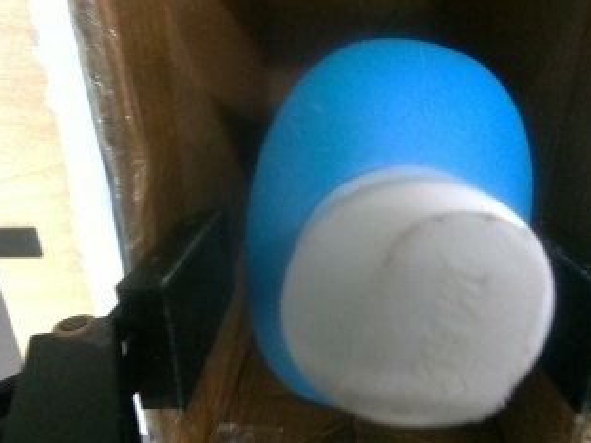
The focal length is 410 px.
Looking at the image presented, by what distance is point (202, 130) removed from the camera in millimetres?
116

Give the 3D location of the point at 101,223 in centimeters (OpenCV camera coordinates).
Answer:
(-12.3, 0.1, 27.0)

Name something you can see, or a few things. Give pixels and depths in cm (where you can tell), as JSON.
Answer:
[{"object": "white cap", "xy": [417, 299], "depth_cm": 5.3}, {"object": "brown box walls", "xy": [154, 137], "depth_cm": 8.5}, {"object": "blue bottle", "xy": [394, 137]}]

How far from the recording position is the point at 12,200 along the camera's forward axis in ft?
0.933

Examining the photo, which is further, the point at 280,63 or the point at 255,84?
the point at 280,63

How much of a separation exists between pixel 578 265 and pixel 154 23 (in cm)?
9.1

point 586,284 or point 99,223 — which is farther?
point 99,223

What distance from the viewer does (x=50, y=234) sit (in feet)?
0.951

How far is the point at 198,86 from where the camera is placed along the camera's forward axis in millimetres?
112

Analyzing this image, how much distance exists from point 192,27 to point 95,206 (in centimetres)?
19.2

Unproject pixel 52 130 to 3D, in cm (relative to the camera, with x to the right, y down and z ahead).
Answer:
(-15.0, -5.7, 26.5)

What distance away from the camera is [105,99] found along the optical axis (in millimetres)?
71

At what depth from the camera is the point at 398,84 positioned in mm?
70

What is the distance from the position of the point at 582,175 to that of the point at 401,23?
0.515 feet

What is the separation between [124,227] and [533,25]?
121 mm

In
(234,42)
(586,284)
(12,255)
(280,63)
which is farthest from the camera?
(12,255)

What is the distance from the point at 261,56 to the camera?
205mm

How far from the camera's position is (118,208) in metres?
0.078
